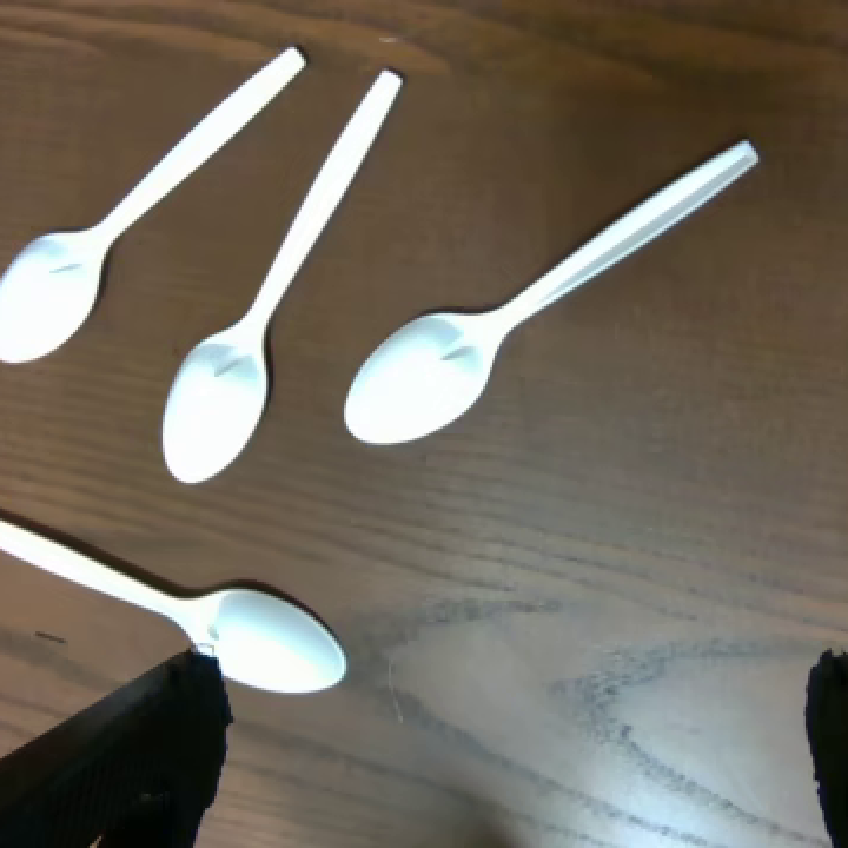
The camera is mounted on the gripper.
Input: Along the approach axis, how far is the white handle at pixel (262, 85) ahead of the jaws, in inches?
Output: Around 9.0 in to go.
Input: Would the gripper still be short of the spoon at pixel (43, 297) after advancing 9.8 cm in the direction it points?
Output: Yep.
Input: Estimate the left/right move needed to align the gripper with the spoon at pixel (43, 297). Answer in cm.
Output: Should be 17.9 cm left.
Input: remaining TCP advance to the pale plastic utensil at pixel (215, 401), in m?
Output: Something like 0.189 m.
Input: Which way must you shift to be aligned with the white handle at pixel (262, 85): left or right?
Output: Left.
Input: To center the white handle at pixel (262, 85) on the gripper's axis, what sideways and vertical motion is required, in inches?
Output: In the gripper frame, pointing the fingers straight at the white handle at pixel (262, 85) calls for a shift of 3.5 in left and 2.4 in up.
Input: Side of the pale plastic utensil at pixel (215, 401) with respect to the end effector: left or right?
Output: I'd say left.
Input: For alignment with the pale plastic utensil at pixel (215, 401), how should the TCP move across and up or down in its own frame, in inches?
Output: The gripper should go 4.3 in left and 1.8 in down.
